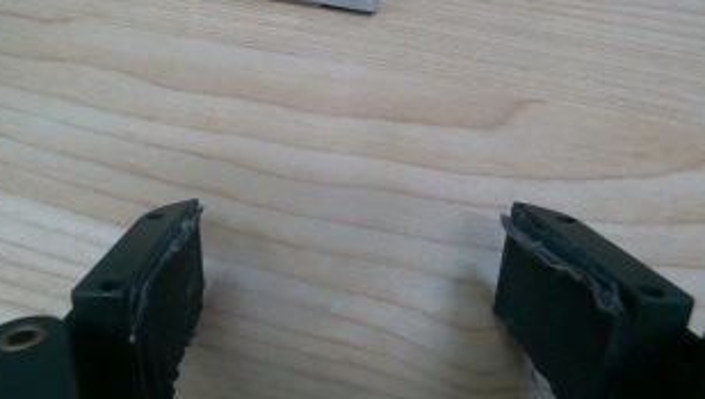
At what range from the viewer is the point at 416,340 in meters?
0.106

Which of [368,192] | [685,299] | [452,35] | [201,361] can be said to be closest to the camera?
[685,299]

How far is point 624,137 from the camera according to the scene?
13.8 cm

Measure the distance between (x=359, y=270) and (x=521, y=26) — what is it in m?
0.094

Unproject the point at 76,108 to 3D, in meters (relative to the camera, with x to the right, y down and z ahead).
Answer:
(-0.075, -0.025, 0.128)

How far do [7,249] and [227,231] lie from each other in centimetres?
5.1

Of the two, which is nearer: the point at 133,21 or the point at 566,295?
the point at 566,295

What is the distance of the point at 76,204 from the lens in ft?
0.375

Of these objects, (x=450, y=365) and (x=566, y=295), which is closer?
(x=566, y=295)

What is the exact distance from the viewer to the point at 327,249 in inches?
4.51

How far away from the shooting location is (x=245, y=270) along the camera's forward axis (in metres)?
0.110

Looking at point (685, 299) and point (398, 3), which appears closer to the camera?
point (685, 299)

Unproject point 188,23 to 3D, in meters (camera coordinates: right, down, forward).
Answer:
(-0.049, -0.053, 0.146)

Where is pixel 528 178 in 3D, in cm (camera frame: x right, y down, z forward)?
(4.4, -0.5, 12.9)

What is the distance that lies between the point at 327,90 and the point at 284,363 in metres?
0.074

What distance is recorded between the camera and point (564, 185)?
129 mm

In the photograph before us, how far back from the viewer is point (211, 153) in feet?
0.408

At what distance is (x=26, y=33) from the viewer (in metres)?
0.140

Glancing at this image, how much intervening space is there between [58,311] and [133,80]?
0.217 feet

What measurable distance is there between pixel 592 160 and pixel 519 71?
0.032m

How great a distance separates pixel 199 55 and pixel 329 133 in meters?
0.046

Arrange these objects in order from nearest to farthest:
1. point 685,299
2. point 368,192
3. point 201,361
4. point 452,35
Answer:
point 685,299, point 201,361, point 368,192, point 452,35

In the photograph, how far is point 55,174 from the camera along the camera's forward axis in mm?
118
